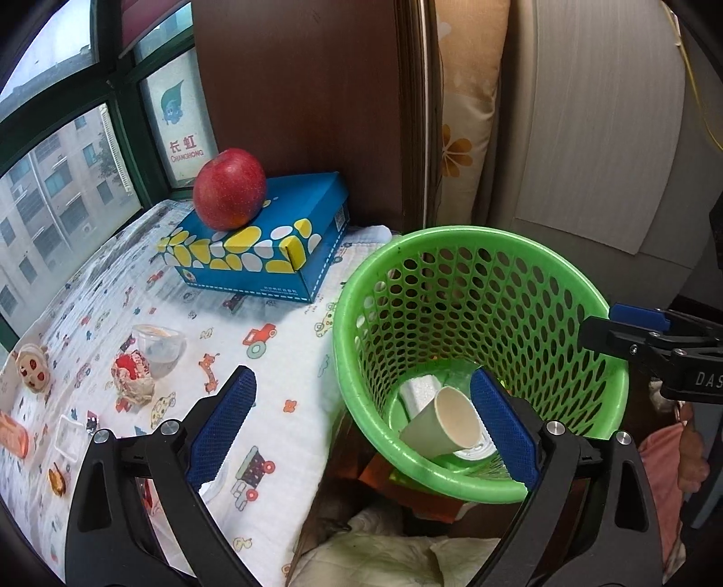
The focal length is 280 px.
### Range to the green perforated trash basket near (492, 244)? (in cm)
28.8 cm from the camera.

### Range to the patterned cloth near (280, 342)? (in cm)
27.0 cm from the camera.

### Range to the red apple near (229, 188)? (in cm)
23.8 cm from the camera.

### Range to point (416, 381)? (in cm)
39.6 cm from the camera.

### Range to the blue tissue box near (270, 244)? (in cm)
24.4 cm from the camera.

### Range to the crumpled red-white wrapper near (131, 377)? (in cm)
21.3 cm from the camera.

